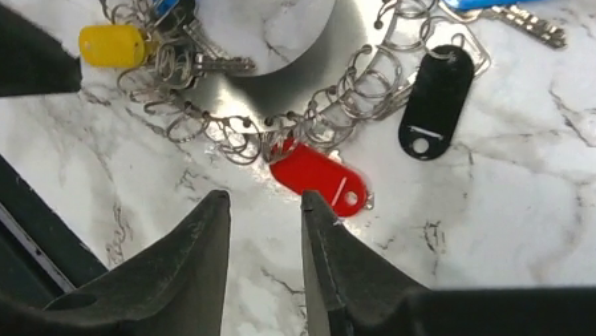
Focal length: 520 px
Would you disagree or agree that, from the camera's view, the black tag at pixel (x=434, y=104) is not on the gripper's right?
disagree
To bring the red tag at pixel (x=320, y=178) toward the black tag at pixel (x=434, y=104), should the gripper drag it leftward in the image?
no
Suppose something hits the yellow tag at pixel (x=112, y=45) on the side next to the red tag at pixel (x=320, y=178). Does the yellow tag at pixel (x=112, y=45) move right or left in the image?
left
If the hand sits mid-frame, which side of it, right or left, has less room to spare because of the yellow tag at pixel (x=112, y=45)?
left
